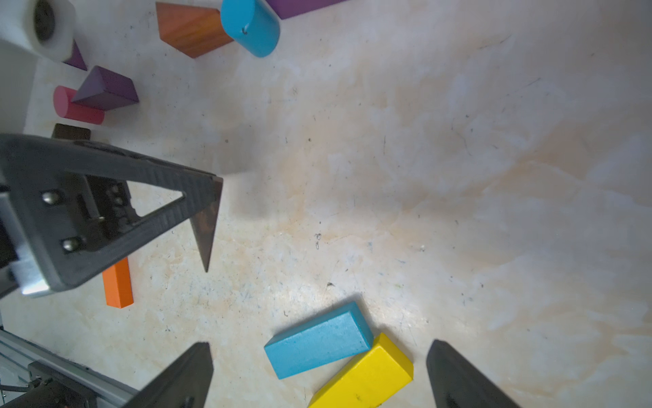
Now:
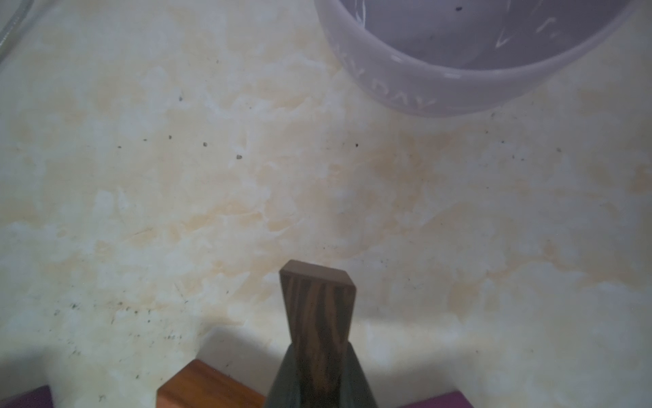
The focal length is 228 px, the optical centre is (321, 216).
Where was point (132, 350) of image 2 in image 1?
[157, 38]
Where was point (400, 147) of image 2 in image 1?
out of view
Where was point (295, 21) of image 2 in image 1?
out of view
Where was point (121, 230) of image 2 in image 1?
out of view
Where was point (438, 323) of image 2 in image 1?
out of view
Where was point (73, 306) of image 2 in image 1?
[128, 27]
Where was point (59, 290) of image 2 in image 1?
[120, 21]
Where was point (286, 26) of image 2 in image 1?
out of view
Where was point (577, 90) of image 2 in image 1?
out of view
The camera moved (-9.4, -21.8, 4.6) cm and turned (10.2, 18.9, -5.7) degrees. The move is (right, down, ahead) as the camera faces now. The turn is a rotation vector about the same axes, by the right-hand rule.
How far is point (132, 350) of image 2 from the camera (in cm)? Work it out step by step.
In image 1: (157, 38)
Lens distortion: small, but non-square pixels can throw off triangulation
Depth ≈ 13.9 cm
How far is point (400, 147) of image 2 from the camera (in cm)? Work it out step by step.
In image 1: out of view, so can't triangulate
Depth ≈ 13.4 cm
